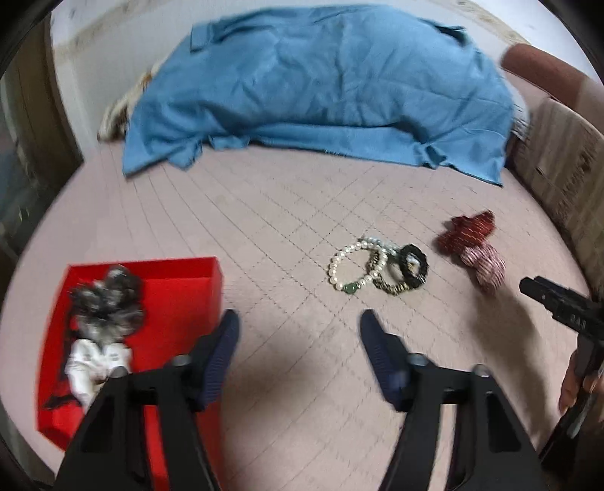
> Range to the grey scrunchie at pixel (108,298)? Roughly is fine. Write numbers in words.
seventeen centimetres
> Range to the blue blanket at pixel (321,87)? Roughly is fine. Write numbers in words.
thirty-seven centimetres
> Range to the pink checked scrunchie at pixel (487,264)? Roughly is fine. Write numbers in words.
twenty-three centimetres
